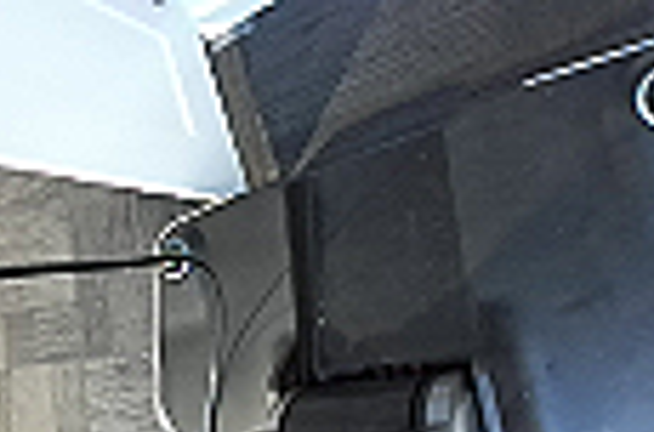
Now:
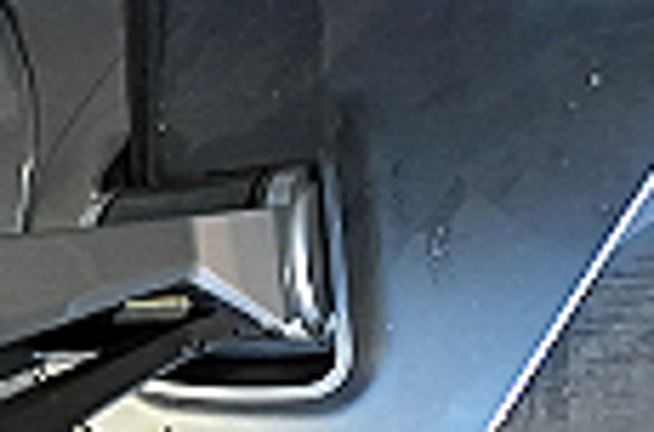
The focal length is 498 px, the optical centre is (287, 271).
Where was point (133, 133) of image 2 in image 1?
[299, 333]
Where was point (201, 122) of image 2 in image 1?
[357, 320]
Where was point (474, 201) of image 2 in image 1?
[641, 404]
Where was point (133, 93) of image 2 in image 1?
[298, 300]
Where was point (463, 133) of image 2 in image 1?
[616, 336]
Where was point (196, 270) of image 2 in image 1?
out of view
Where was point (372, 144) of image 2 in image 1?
[522, 346]
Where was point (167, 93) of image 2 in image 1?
[326, 295]
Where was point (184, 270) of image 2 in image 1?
out of view
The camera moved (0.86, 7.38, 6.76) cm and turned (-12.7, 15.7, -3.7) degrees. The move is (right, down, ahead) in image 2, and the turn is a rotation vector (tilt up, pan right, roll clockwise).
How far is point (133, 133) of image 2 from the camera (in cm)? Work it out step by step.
Same point in image 1: (299, 333)
Lens distortion: small
Without the rotation = (299, 333) rotated by (12.7, -15.7, 3.7) degrees = (159, 218)
Disparity in y = 218 - 133 = 85 px
Pixels from centre = 218 - 271 = -53 px
Depth = (focal length × move down - pixels from centre × move ahead) / disparity = (498 × 7.38 - (-53) × 6.76) / 85 = (3675.24 - (-358.28)) / 85 = 4033.52 / 85 = 47.5 cm
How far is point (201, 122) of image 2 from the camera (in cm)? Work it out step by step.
Same point in image 1: (357, 320)
Lens distortion: small
Without the rotation = (357, 320) rotated by (12.7, -15.7, 3.7) degrees = (220, 208)
Disparity in y = 208 - 122 = 86 px
Pixels from centre = 208 - 271 = -63 px
Depth = (focal length × move down - pixels from centre × move ahead) / disparity = (498 × 7.38 - (-63) × 6.76) / 86 = (3675.24 - (-425.88)) / 86 = 4101.12 / 86 = 47.7 cm
